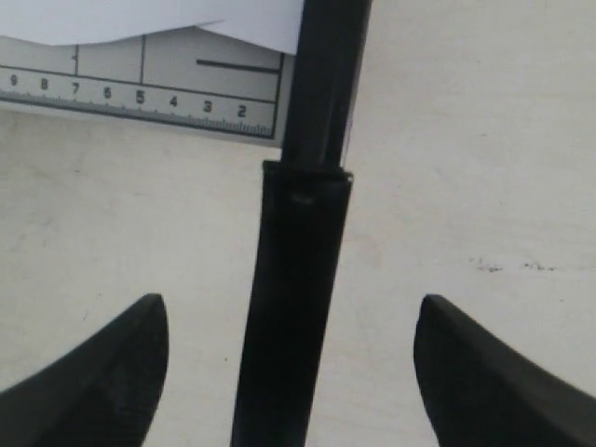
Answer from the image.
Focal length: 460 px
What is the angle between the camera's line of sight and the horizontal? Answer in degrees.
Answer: 74 deg
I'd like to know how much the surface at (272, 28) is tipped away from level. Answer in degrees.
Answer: 10 deg
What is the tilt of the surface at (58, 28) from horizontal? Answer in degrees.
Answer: 2 deg
